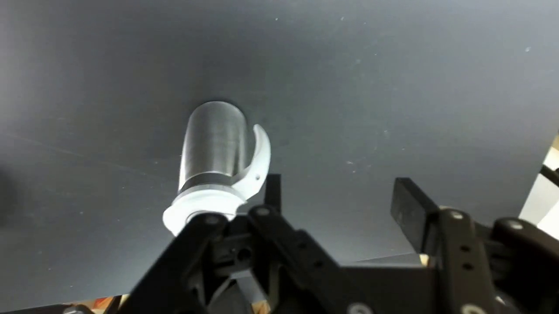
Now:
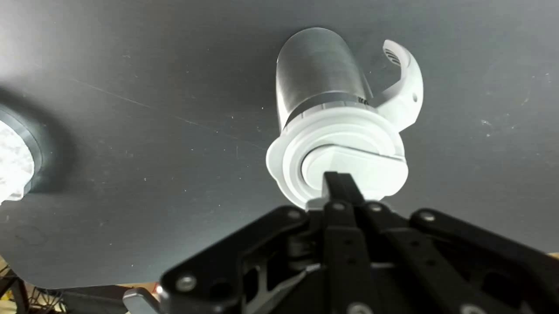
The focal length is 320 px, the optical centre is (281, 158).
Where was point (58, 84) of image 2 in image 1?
[0, 139]
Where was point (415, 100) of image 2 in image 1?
[257, 179]
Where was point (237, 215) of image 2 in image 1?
[165, 238]
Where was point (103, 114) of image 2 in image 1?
[42, 162]
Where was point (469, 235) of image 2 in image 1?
on the gripper
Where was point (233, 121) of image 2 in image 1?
[156, 166]
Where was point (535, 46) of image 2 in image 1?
[373, 113]
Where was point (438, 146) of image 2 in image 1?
[318, 180]
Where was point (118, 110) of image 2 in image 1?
[55, 159]
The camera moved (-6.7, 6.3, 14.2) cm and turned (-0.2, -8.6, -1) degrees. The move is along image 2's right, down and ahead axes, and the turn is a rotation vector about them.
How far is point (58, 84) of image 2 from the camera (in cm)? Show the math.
Same point in image 1: (0, 139)
Lens distortion: small
With the camera's turn undone = (0, 139) rotated by (0.2, 8.6, 1) degrees = (76, 136)
Shift in y = 136 - 84 = 52 px
Pixels from centre = 136 - 158 = -22 px
Depth = (focal length × move down - pixels from centre × move ahead) / shift = (320 × 6.3 - (-22) × 14.2) / 52 = (2016 - (-312.4)) / 52 = 2328.4 / 52 = 44.8 cm
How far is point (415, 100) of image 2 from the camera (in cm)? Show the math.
Same point in image 1: (257, 179)
Lens distortion: small
With the camera's turn undone = (257, 179) rotated by (0.2, 8.6, 1) degrees = (305, 178)
Shift in x = 305 - 415 = -110 px
Pixels from centre = 305 - 281 = 24 px
Depth = (focal length × move right - pixels from centre × move ahead) / shift = (320 × (-6.7) - 24 × 14.2) / (-110) = (-2144 - 340.8) / (-110) = -2484.8 / (-110) = 22.6 cm
